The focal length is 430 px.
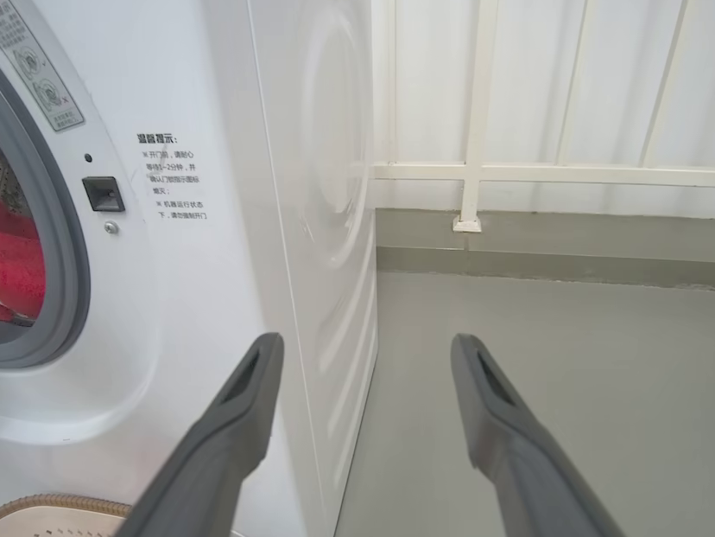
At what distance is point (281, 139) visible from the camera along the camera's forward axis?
0.977 ft

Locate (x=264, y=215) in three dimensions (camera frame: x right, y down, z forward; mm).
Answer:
(-60, -33, 277)

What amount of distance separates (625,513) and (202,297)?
24.43 inches

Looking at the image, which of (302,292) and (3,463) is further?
(3,463)

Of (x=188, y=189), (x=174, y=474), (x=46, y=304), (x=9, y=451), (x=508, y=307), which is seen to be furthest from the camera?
(x=508, y=307)

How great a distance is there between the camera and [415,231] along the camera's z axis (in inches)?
48.55

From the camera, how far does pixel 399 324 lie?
0.97m

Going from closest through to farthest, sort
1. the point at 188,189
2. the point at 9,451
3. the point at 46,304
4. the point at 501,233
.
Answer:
1. the point at 188,189
2. the point at 46,304
3. the point at 9,451
4. the point at 501,233

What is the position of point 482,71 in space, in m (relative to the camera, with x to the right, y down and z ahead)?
(0.291, -0.458, 1.041)

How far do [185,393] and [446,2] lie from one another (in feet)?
3.73

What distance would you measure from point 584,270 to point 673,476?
0.58 metres

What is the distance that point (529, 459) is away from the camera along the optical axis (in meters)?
0.07

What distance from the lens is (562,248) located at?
3.628 ft

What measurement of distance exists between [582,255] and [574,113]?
384 mm

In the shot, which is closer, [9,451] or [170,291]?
[170,291]

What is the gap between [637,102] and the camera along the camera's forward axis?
1.12 meters

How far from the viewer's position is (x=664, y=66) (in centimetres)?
107.1

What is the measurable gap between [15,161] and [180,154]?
133 millimetres

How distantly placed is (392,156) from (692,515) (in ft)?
3.48

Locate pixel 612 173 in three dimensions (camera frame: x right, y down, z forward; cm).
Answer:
(65.6, -24.3, 111.7)

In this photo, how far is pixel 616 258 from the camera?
1.06m

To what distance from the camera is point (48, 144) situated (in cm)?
27.0

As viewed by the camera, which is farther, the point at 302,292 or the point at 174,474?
the point at 302,292
